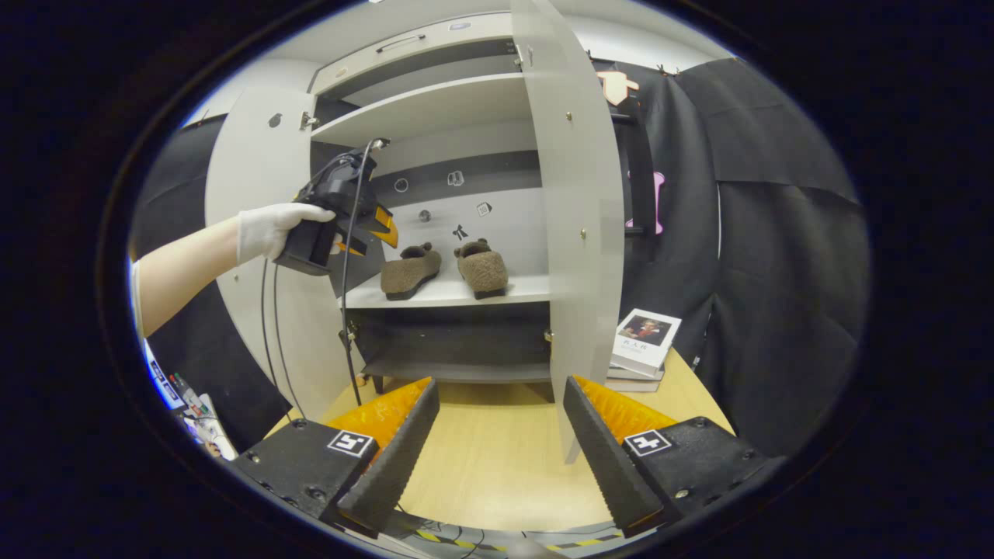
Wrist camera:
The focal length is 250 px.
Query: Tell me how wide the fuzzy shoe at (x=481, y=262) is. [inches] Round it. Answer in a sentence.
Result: The true width of the fuzzy shoe at (x=481, y=262) is 3 in.
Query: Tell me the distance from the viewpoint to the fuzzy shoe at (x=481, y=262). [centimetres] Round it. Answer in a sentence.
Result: The range from the camera to the fuzzy shoe at (x=481, y=262) is 40 cm.
